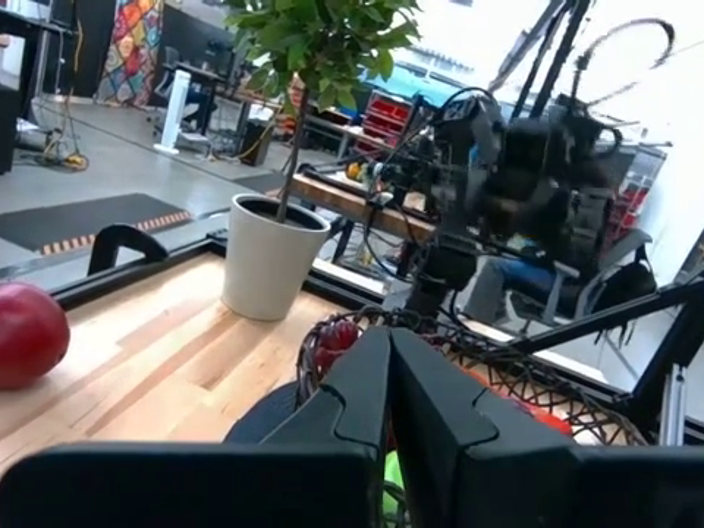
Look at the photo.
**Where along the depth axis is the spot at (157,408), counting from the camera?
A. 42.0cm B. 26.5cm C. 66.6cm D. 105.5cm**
A

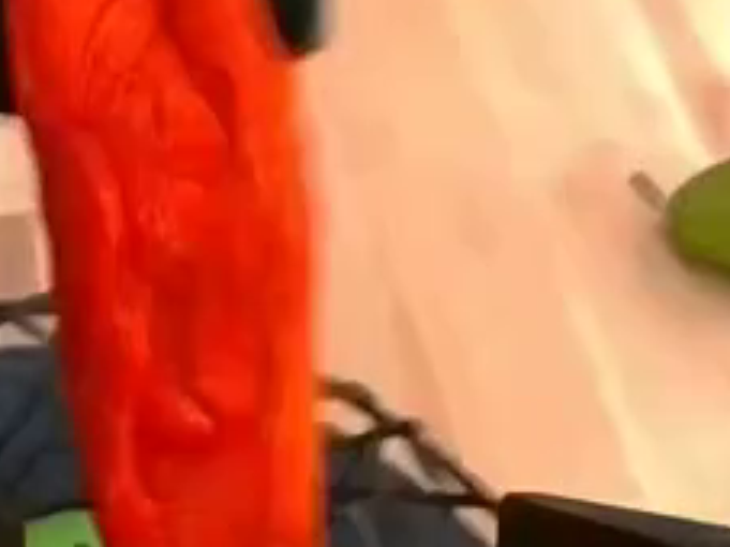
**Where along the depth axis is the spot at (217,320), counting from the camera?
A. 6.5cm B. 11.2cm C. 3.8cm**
B

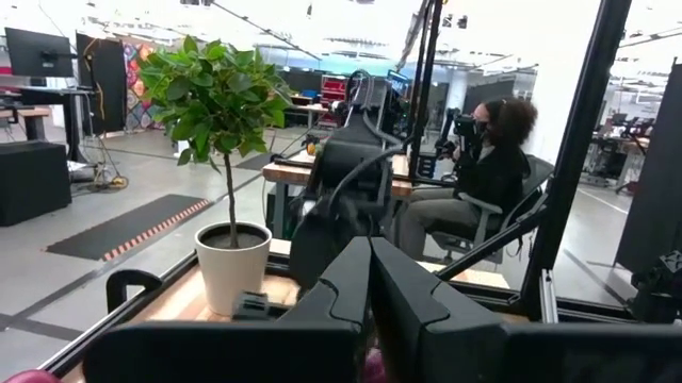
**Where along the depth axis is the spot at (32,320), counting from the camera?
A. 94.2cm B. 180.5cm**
B

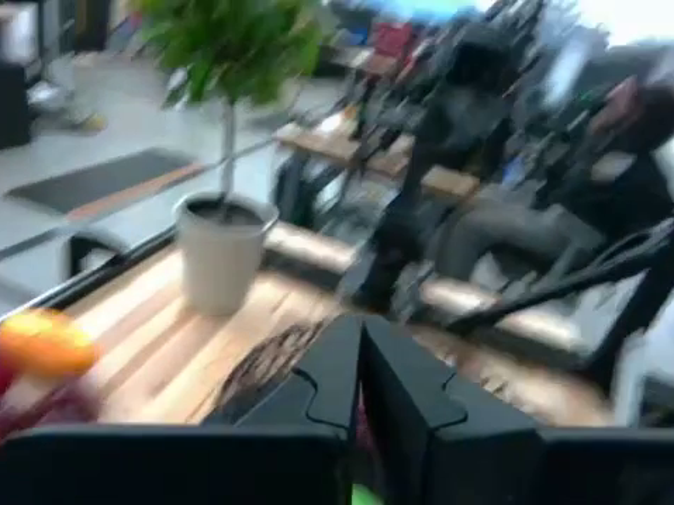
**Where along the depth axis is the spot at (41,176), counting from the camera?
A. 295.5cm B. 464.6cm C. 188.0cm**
A

